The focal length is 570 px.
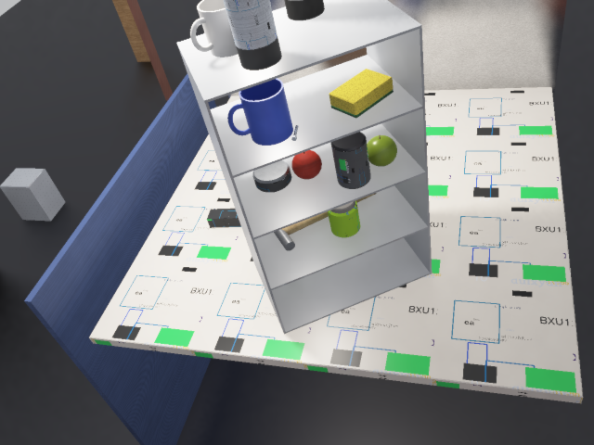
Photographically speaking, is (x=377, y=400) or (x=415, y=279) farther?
(x=377, y=400)

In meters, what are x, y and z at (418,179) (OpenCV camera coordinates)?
(0.276, -0.098, 1.306)

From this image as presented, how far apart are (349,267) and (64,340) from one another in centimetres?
80.7

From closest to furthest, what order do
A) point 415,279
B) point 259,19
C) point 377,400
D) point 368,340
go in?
point 259,19
point 368,340
point 415,279
point 377,400

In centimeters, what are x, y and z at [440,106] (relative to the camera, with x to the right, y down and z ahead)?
(50.1, -40.7, 200.6)

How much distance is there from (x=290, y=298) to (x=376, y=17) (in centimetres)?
73.8

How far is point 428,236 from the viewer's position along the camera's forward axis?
4.537 ft

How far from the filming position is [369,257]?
5.084ft

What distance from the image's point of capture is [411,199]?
140.0 cm

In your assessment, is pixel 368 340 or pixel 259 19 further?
pixel 368 340

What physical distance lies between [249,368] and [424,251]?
119.9 cm

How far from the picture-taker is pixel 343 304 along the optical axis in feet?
4.76

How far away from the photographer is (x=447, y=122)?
192.8 cm

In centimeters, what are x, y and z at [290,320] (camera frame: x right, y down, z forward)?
(-1.7, 24.6, 144.6)

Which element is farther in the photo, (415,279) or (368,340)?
(415,279)

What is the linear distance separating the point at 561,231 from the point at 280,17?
0.91 metres

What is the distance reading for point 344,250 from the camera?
1353 mm

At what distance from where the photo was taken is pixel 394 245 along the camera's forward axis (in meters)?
1.56

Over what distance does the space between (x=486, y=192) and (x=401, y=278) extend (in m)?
0.40

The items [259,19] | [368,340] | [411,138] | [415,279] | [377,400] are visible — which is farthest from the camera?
[377,400]

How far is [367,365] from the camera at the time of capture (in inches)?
51.86

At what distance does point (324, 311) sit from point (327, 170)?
0.37 metres

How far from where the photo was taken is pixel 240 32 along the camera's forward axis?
970mm
